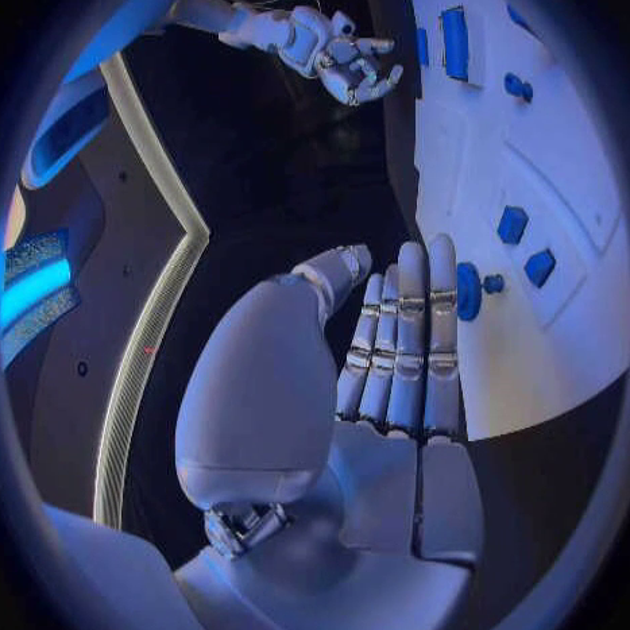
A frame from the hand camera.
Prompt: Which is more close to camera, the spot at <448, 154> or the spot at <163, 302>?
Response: Closer: the spot at <448, 154>

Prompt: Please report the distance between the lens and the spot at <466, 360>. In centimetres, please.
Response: The camera is 19.6 cm from the spot at <466, 360>.

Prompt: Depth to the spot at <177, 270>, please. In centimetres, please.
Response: It's about 113.0 cm away.

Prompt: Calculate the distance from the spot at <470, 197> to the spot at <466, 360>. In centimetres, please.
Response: Approximately 16.8 cm.

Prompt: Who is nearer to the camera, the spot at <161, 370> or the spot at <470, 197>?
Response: The nearer one is the spot at <470, 197>.

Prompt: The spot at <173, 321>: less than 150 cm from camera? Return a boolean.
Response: true

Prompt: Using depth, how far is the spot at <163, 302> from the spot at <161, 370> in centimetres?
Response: My estimate is 38.0 cm.

